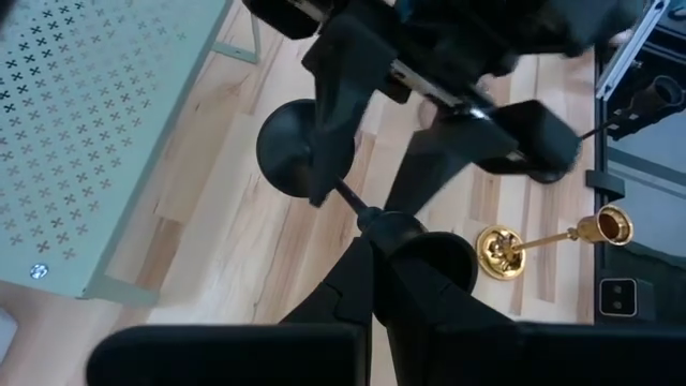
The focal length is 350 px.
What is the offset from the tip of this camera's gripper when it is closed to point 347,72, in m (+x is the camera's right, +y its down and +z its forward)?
(-0.009, -0.075, 0.046)

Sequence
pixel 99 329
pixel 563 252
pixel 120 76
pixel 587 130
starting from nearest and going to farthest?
pixel 120 76 < pixel 99 329 < pixel 563 252 < pixel 587 130

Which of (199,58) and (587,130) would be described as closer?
(199,58)

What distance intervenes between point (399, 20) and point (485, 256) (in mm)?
342

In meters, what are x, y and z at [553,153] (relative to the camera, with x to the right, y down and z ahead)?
(0.114, -0.023, 0.188)

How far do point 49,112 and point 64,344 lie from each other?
0.23 m

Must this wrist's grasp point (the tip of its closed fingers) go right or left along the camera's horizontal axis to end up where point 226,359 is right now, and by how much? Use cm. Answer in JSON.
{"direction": "left", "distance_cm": 2.2}

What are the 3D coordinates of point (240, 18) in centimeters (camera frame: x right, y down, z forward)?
(-14.5, -24.7, 47.9)

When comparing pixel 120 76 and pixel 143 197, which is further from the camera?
pixel 143 197

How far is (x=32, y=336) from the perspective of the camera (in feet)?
1.08

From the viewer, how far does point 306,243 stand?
40.4 cm

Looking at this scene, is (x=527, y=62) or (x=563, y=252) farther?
(x=527, y=62)

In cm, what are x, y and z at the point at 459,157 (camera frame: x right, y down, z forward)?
(6.0, -2.1, 18.4)

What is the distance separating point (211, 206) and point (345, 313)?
0.37 m

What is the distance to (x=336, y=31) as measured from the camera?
0.15 m

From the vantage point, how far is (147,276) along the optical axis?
36.4cm

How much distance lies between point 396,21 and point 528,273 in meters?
0.39

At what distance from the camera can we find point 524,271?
440 millimetres

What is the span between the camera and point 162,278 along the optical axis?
1.202ft

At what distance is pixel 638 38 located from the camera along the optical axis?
51.8 centimetres

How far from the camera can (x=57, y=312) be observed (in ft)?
1.12

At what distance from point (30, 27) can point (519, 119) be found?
1.166 ft

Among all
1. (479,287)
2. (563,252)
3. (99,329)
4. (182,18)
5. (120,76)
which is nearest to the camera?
(120,76)

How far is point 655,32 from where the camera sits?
23.32 inches

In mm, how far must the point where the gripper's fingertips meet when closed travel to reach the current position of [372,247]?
12

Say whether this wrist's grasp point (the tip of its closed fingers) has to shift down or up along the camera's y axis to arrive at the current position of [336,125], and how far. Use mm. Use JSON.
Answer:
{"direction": "up", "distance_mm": 52}

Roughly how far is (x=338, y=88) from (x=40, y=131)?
0.23 meters
